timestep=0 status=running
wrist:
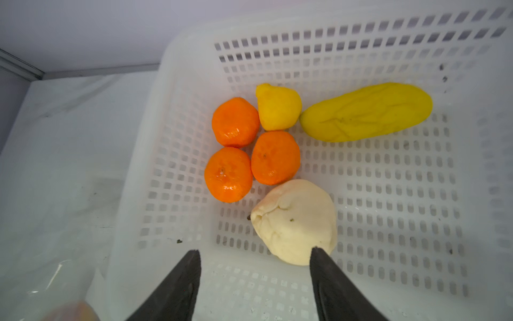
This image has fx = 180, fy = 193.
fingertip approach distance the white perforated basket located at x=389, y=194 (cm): 9.3
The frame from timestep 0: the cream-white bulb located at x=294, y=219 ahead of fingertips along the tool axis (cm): 4.7
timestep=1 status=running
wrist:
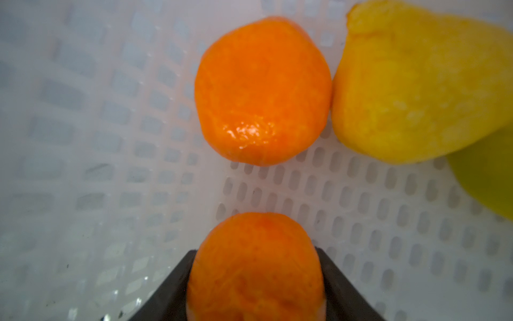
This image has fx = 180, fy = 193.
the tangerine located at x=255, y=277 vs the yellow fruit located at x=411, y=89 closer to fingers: tangerine
